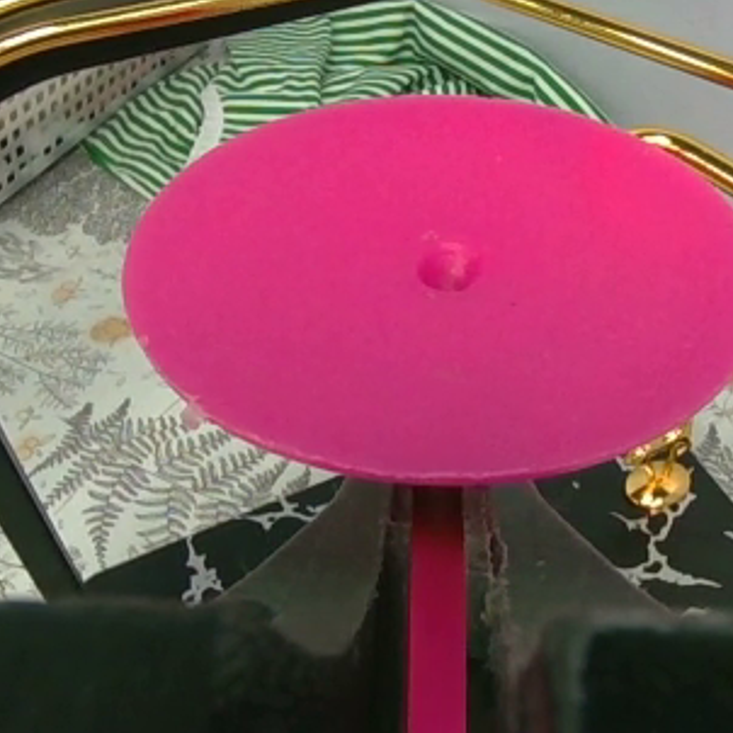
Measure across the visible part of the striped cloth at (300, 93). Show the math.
Real size ~ 28.7 cm
Edges: (100, 127), (536, 54)
Apparent size = sqrt((536 - 100)**2 + (127 - 54)**2) = 442 px
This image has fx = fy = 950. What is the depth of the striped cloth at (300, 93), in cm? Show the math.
Distance = focal length * real size / apparent size = 950 * 28.7 / 442 = 61.7 cm
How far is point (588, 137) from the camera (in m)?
0.13
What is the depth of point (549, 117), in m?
0.14
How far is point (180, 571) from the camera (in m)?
0.38
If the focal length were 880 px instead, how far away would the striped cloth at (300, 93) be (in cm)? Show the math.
Distance = focal length * real size / apparent size = 880 * 28.7 / 442 = 57.1 cm
